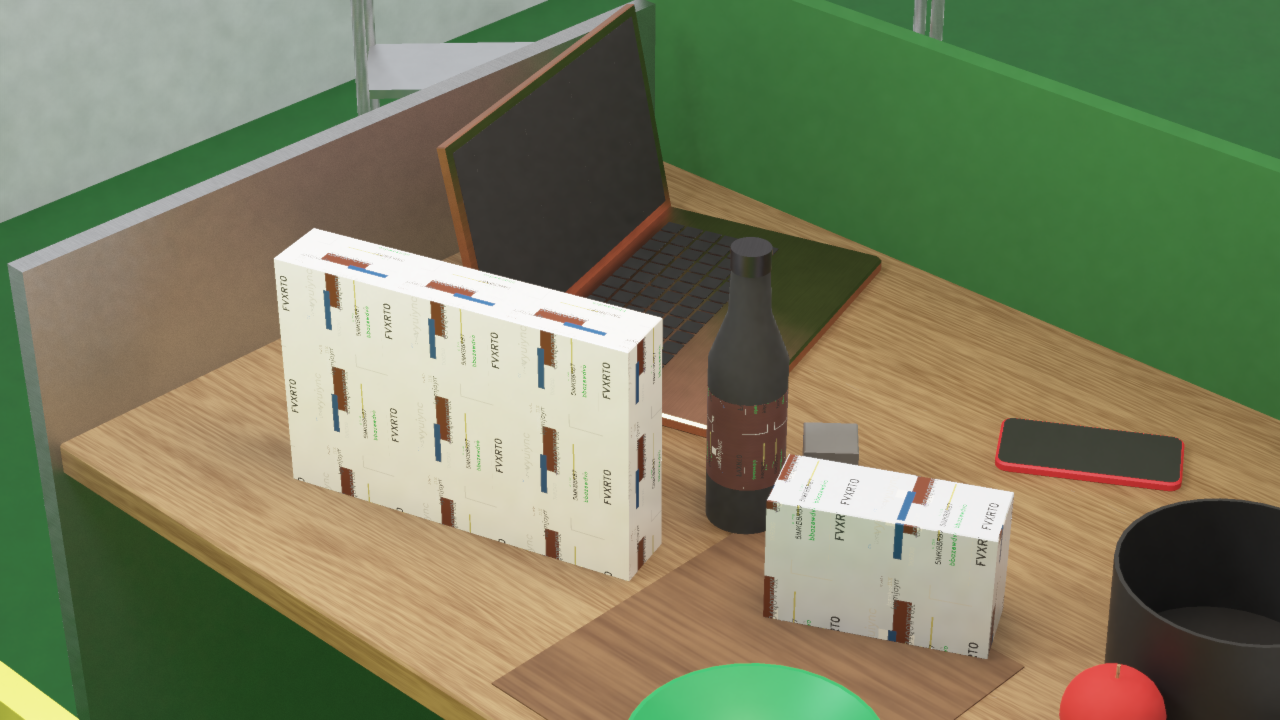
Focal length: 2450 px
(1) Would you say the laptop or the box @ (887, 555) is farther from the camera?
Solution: The laptop lies farther out.
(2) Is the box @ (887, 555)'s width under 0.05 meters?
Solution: no
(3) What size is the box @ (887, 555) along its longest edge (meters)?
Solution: Around 0.17 meters long.
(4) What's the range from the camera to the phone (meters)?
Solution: I'd say 1.93 meters.
